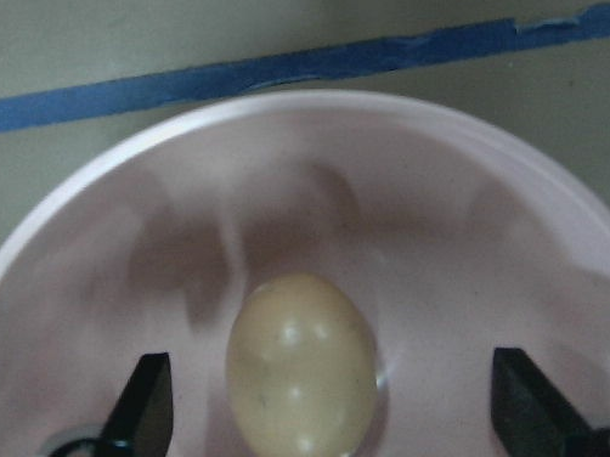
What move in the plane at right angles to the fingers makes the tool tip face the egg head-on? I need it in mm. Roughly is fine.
8 left; 12 up
